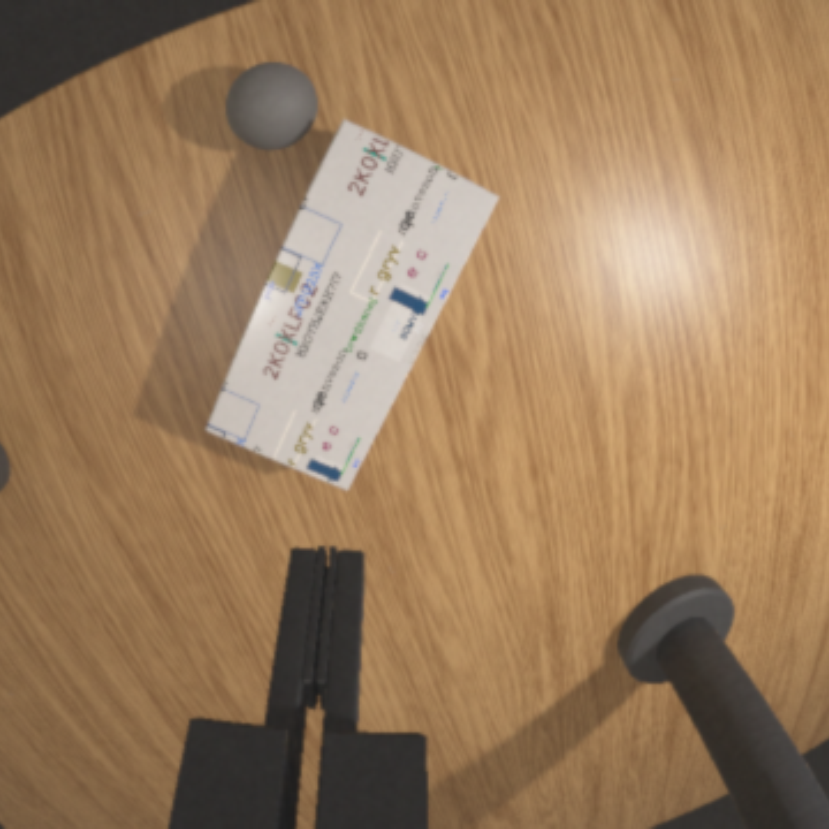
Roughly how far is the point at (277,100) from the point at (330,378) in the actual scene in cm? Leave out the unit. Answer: 12
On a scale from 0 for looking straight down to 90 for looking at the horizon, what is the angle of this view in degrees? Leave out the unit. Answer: 21
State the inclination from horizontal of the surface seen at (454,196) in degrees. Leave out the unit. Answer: 0
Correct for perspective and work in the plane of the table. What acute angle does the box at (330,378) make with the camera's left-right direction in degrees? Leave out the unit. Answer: 63
